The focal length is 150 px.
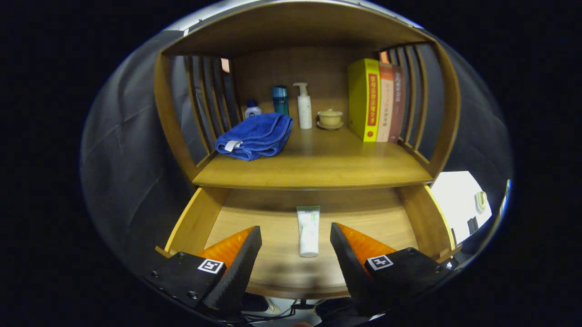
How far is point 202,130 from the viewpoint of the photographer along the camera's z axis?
32.0 cm

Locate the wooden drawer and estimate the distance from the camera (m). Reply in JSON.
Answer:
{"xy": [196, 222], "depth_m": 0.251}

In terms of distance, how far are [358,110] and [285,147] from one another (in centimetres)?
26.7

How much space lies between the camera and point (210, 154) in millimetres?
360

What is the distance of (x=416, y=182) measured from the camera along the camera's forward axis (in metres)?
0.233

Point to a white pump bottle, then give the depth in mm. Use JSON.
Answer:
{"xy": [304, 106], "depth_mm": 490}

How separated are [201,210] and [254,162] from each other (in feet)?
0.598

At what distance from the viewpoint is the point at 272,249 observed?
0.268 meters

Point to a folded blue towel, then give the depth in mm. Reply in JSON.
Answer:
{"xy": [256, 136], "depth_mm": 352}

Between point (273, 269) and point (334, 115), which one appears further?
point (334, 115)

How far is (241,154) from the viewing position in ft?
1.171

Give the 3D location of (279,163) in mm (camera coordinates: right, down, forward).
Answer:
(-34, -15, 330)

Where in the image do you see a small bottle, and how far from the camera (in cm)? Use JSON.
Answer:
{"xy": [253, 110], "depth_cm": 47.5}

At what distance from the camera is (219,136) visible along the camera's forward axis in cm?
40.3

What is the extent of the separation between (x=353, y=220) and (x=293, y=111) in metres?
0.491

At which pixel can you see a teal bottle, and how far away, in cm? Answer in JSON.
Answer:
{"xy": [280, 100], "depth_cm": 45.8}

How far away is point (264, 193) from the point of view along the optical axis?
0.409 m

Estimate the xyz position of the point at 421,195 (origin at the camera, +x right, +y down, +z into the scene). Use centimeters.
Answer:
(29.4, 7.1, 24.8)

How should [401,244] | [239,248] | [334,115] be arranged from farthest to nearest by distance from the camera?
[334,115] > [401,244] > [239,248]

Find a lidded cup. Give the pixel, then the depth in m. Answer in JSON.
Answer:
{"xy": [329, 118], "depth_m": 0.474}

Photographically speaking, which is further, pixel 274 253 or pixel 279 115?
pixel 279 115

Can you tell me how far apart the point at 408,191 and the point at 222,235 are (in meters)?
0.484

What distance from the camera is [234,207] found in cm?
37.0
